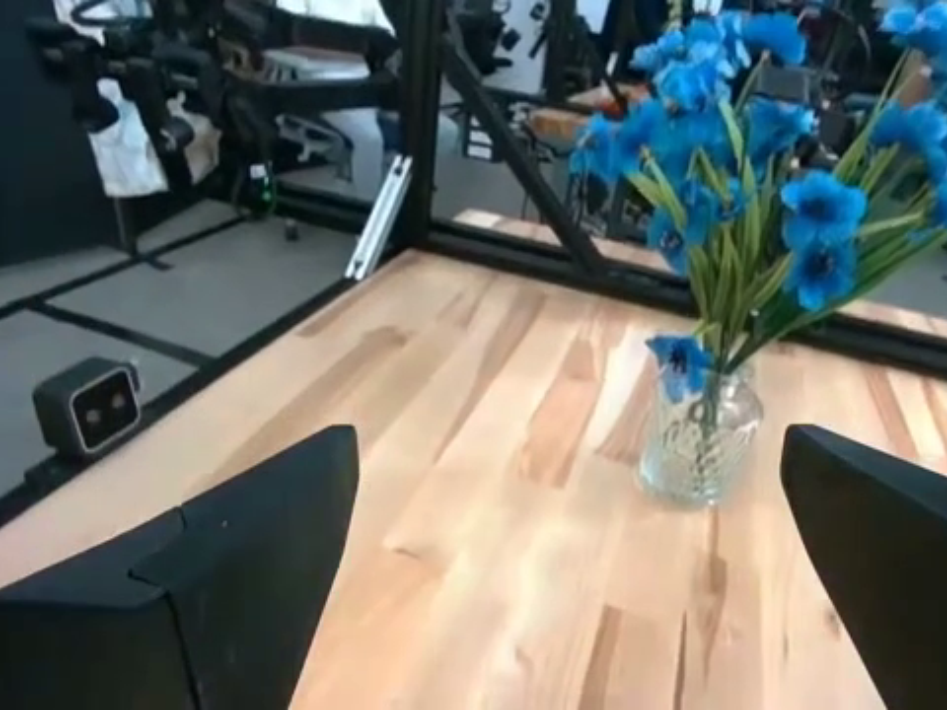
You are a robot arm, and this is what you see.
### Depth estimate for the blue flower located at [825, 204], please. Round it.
It's 27 centimetres away.

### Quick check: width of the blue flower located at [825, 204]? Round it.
3 centimetres, roughly.

